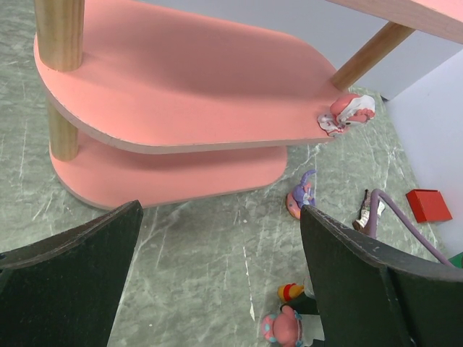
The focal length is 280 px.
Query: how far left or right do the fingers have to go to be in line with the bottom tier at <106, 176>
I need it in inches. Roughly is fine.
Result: 6 inches to the left
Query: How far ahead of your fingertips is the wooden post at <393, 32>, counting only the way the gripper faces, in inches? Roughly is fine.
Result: 11 inches
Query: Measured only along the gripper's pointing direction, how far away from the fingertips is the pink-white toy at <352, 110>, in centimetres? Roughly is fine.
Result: 18 centimetres
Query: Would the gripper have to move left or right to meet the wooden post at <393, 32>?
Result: Right
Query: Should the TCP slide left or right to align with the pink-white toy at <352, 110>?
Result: Right
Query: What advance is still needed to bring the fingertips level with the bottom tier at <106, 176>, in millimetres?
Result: 155 millimetres
